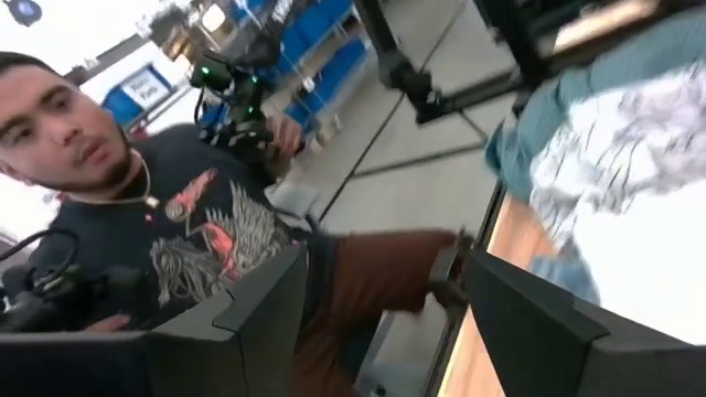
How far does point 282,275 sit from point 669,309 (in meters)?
0.27

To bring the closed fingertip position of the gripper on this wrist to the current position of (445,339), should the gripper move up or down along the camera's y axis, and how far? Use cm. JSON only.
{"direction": "down", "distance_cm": 13.7}

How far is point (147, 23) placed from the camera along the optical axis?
2.79m

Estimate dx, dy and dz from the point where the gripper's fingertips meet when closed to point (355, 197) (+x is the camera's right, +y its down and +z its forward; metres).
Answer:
(-0.005, -0.043, 2.441)

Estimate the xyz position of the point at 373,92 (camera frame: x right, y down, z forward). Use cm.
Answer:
(21.2, -126.1, 411.6)

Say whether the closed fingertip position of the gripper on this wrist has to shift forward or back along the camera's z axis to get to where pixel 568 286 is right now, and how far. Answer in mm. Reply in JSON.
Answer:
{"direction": "forward", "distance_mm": 176}

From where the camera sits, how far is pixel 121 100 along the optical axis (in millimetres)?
2573

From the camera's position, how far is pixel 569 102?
0.41 metres

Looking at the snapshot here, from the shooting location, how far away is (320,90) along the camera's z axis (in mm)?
3988

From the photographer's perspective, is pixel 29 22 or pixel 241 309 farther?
pixel 29 22

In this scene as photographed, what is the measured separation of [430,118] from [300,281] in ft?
2.56

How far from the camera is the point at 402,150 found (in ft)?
8.50

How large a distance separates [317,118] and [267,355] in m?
4.02

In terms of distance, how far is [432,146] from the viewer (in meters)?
2.33

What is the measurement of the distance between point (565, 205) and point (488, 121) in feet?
6.05

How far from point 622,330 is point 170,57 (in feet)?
11.13

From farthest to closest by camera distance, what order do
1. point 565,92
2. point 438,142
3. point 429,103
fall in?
point 438,142
point 429,103
point 565,92

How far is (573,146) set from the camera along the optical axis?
0.37 meters

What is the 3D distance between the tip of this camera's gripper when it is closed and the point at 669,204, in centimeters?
28.9

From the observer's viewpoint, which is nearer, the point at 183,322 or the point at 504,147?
the point at 183,322

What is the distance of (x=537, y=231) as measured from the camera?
422 mm

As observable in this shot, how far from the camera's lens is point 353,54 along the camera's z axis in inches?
168.10

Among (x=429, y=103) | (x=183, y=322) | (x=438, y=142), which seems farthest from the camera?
(x=438, y=142)

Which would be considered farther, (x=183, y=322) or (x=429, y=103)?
(x=429, y=103)

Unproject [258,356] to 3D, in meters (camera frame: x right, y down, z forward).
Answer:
(-0.018, 0.029, 0.066)

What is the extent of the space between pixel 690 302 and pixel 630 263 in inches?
1.74

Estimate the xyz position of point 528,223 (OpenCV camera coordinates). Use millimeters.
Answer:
(214, 27, 438)
